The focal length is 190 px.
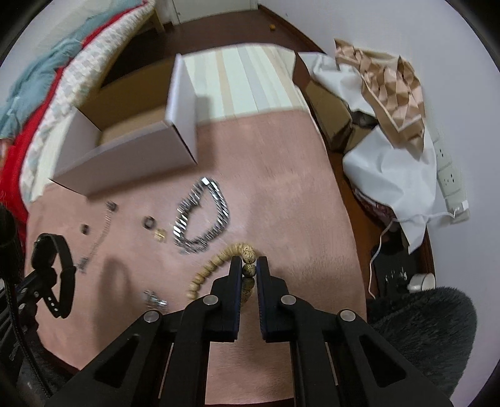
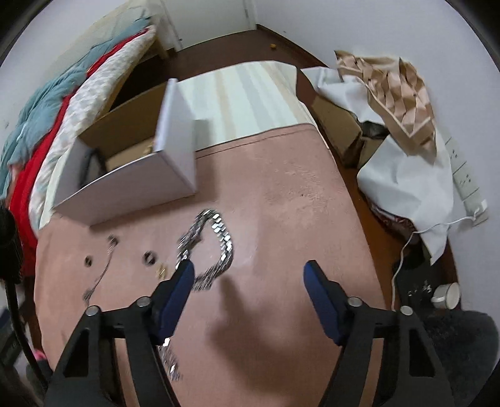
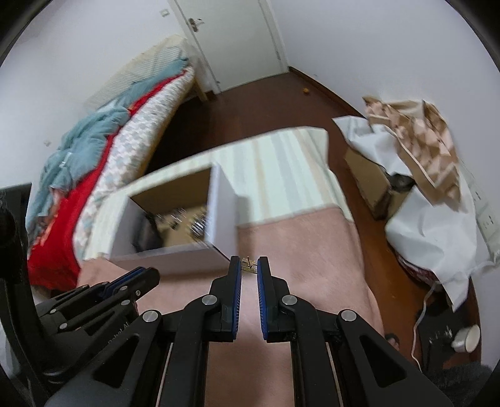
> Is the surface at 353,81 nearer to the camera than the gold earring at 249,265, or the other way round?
The gold earring at 249,265.
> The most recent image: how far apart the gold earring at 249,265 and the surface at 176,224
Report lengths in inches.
About 5.9 in.
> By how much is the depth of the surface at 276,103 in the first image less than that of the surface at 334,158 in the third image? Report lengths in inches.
25.5 in.
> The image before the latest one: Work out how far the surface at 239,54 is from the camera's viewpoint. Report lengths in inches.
About 45.1 in.
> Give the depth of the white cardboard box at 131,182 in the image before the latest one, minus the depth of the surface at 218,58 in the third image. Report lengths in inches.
-57.4 in.
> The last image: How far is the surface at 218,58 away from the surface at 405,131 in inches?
About 79.0 in.
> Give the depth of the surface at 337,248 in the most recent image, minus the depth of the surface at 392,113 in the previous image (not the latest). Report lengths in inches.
-8.6 in.
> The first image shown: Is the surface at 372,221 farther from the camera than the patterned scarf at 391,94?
Yes.
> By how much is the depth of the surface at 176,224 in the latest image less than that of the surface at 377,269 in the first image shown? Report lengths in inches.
9.1 in.
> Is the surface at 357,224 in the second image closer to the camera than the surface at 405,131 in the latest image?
Yes.
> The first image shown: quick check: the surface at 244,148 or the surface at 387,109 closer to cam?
The surface at 244,148.
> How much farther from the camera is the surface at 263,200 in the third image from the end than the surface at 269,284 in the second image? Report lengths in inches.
1.5 in.
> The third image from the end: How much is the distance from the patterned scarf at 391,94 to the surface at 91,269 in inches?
About 32.2 in.
